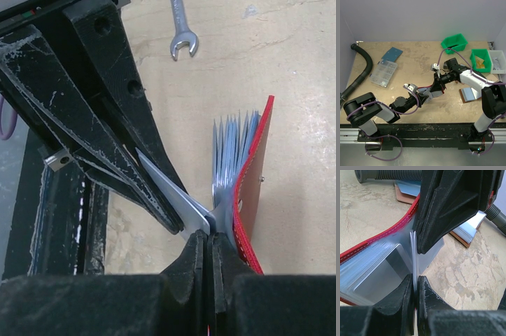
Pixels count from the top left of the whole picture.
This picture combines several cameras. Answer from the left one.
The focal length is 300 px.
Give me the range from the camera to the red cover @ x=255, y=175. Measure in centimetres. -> Approx. 16.0 cm
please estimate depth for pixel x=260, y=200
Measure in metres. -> Approx. 0.253 m
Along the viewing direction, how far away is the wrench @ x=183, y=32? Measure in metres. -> Approx. 0.358 m
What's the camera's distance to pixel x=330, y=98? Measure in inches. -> Approx. 9.7 in
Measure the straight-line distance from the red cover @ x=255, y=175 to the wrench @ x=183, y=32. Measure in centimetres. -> Approx. 25.8 cm
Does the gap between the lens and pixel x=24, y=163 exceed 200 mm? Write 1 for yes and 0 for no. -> 1
